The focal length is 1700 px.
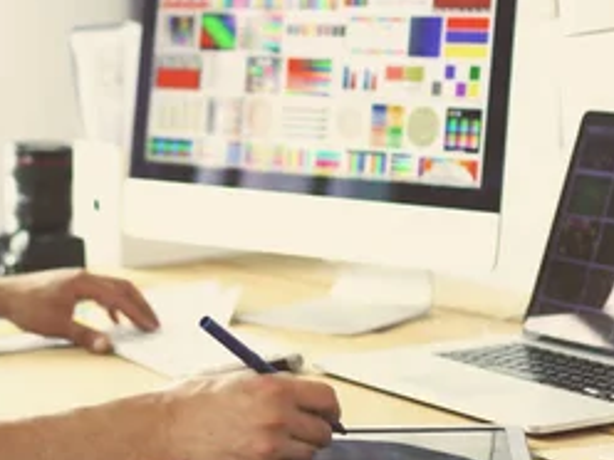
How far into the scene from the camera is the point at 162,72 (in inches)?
86.0

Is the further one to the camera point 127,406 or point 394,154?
point 394,154

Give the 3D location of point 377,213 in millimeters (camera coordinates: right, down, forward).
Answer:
(83, -19, 2013)

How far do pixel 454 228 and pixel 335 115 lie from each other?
0.21m

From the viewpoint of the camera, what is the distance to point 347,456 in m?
1.43

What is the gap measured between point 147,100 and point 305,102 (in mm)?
239

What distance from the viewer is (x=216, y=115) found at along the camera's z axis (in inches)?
84.4

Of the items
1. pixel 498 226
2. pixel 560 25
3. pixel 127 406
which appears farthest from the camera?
pixel 560 25

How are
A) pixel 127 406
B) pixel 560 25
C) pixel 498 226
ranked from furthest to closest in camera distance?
1. pixel 560 25
2. pixel 498 226
3. pixel 127 406

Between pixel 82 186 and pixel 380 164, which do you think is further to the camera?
pixel 82 186

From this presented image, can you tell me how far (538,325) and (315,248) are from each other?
31 cm

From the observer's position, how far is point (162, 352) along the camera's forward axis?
1.87 m

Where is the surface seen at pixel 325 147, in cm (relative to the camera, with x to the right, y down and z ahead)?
(2, -10, 205)

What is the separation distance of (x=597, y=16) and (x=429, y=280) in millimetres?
496

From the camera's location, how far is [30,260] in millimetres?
2285

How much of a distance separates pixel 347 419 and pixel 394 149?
49cm

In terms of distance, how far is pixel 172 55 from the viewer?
2.18 meters

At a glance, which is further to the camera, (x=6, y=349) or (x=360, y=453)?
(x=6, y=349)

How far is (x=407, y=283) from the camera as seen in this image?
6.94ft

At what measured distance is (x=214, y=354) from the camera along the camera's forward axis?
186cm

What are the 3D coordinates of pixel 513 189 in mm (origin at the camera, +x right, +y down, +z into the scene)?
(283, -56, 2342)

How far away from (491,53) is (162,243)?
71cm

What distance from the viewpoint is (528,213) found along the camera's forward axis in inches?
91.4
